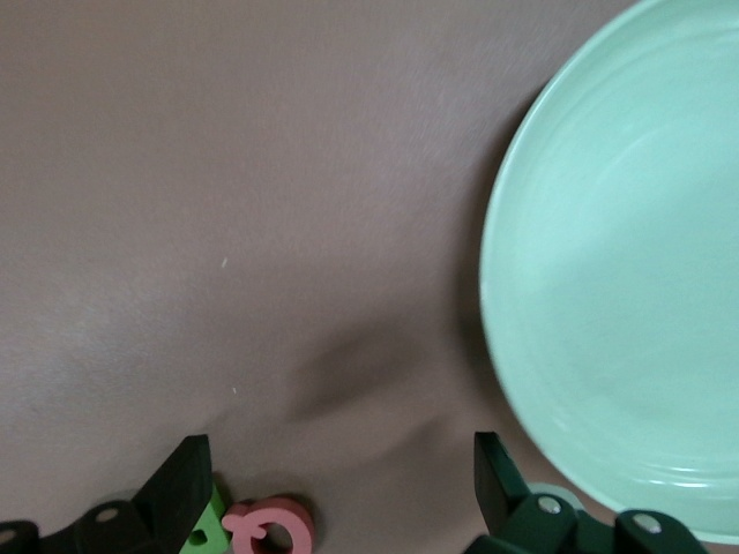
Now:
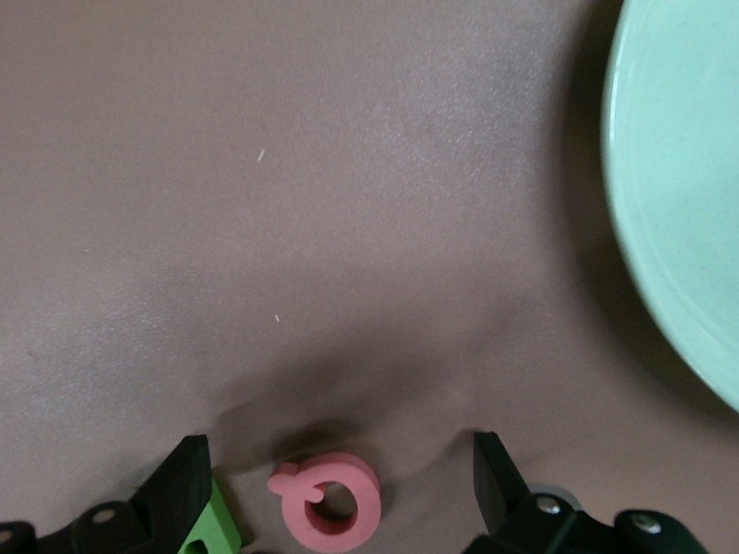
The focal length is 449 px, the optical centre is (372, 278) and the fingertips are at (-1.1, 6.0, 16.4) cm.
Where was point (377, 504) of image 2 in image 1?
[308, 540]
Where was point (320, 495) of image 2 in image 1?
[263, 533]
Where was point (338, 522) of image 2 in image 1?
[279, 552]
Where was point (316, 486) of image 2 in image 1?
[261, 525]
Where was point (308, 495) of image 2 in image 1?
[254, 532]
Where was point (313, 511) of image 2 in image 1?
[258, 545]
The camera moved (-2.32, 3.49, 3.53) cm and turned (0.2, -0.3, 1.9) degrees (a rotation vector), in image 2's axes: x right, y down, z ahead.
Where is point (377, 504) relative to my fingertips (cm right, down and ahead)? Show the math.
In image 1: (308, 540)
Lens distortion: small
With the camera's turn undone = (308, 540) rotated by (-0.2, 0.3, -1.9) degrees = (319, 544)
Disparity in x = 319 - 377 = -58 px
Pixels from centre = 319 - 372 = -53 px
Depth = (focal length * move right - pixels from centre * move ahead) / disparity = (449 * (-2.32) - (-53) * 3.53) / (-58) = (-1041.68 - (-187.09)) / (-58) = -854.59 / (-58) = 14.7 cm
Right of the camera = (x - centre x) * depth / focal length = (377 - 372) * 14.7 / 449 = 0.2 cm
Down from the camera = (y - centre y) * depth / focal length = (504 - 278) * 14.7 / 449 = 7.4 cm
Offset = (right, down, depth) - fingertips = (0.2, 7.4, 14.7) - (-1.1, 6.0, 16.4) = (1.3, 1.4, -1.7) cm
Between the fingers? maybe
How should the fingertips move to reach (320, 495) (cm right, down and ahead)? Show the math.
In image 1: (263, 533)
Lens distortion: small
With the camera's turn undone = (263, 533) rotated by (-0.2, 0.3, -1.9) degrees = (274, 538)
Disparity in x = 274 - 320 = -46 px
Pixels from centre = 274 - 372 = -98 px
Depth = (focal length * move right - pixels from centre * move ahead) / disparity = (449 * (-2.32) - (-98) * 3.53) / (-46) = (-1041.68 - (-345.94)) / (-46) = -695.74 / (-46) = 15.1 cm
Right of the camera = (x - centre x) * depth / focal length = (320 - 372) * 15.1 / 449 = -1.7 cm
Down from the camera = (y - centre y) * depth / focal length = (495 - 278) * 15.1 / 449 = 7.3 cm
Offset = (right, down, depth) - fingertips = (-1.7, 7.3, 15.1) - (-1.1, 6.0, 16.4) = (-0.6, 1.3, -1.3) cm
Between the fingers? maybe
